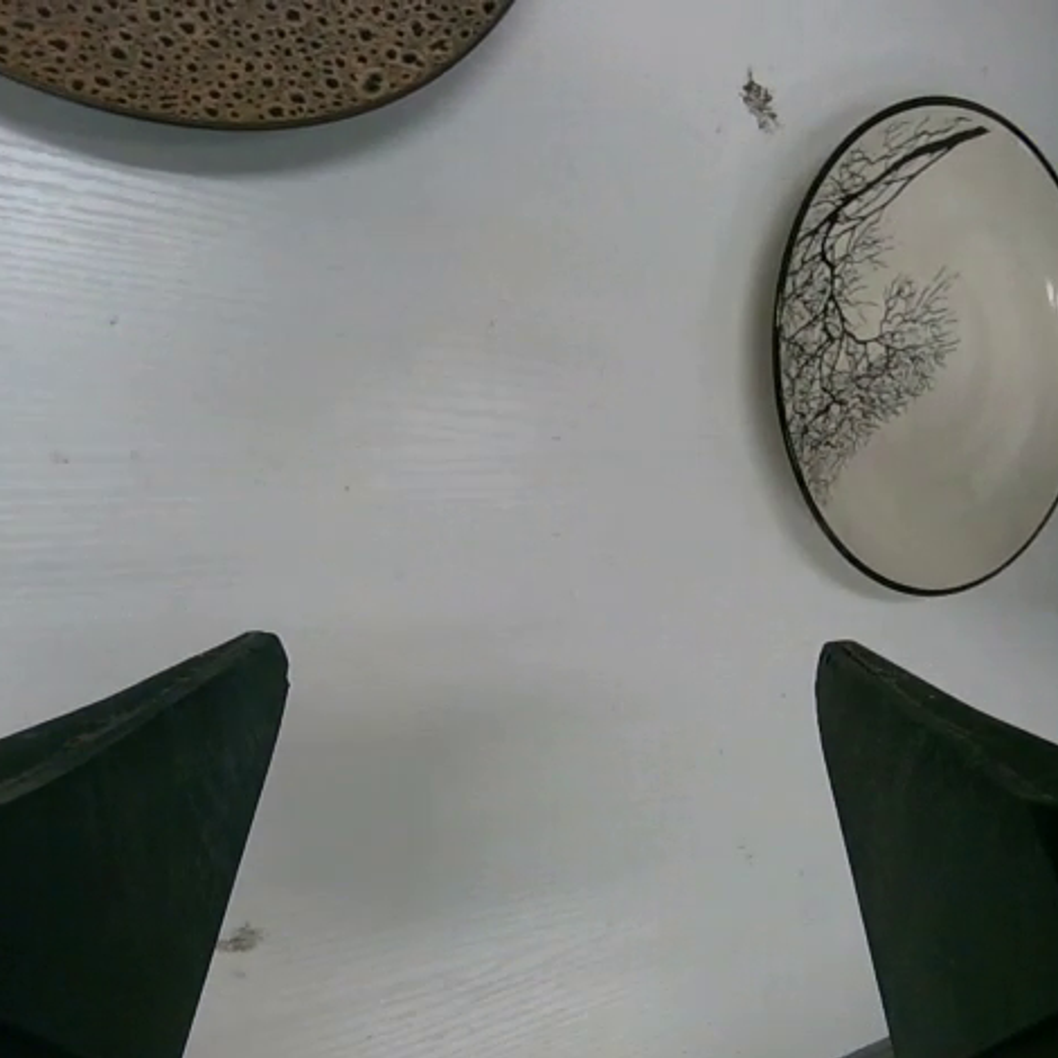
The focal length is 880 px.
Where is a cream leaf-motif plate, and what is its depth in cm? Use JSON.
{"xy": [935, 336], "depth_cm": 39.7}
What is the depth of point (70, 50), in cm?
22.0
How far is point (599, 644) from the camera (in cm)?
33.5
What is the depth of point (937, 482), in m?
0.406
